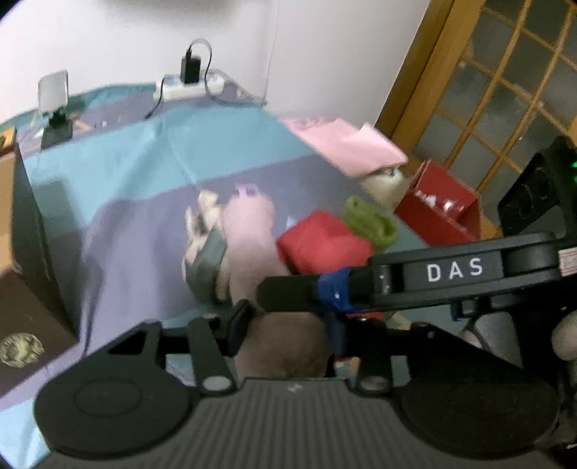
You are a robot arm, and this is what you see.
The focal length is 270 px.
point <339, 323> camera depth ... 3.9 inches
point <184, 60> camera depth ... 17.7 inches
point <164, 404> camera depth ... 1.8 inches
